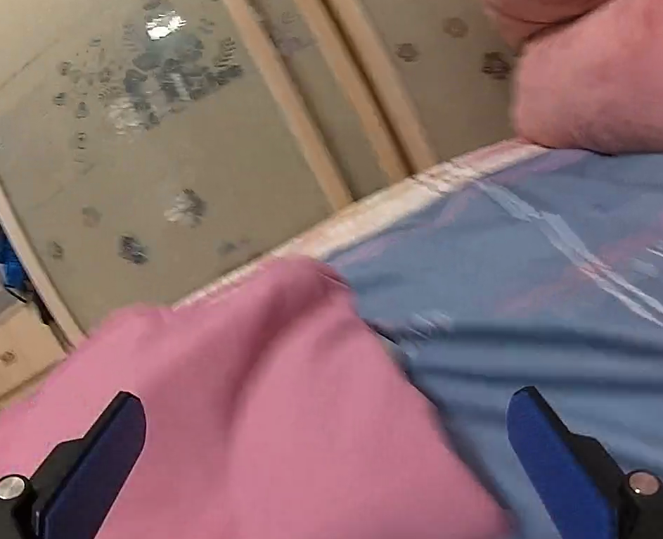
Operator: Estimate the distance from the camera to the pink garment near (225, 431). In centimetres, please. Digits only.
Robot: 26.3
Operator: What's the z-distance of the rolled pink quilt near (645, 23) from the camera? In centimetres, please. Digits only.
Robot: 37.1
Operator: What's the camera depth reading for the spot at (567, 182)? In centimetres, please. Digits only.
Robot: 50.8
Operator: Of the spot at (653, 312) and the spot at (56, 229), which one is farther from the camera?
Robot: spot at (56, 229)
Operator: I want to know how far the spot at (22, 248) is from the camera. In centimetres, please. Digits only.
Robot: 93.0
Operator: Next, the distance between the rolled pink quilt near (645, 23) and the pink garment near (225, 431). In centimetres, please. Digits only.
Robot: 63.0
